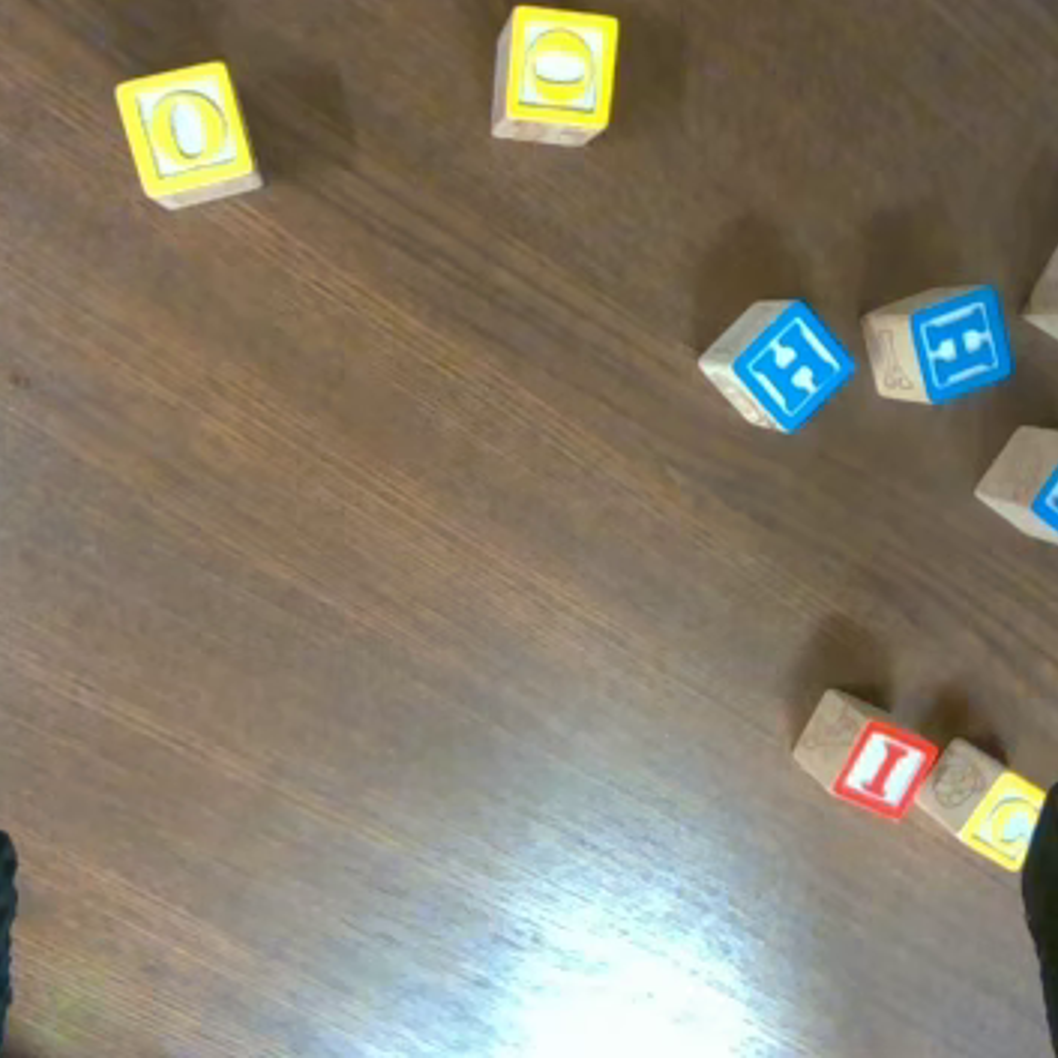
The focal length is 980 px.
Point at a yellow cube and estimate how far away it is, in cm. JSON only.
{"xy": [184, 127], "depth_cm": 26.3}
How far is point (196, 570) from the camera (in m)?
0.317
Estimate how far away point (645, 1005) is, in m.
0.372
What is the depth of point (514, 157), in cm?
30.5
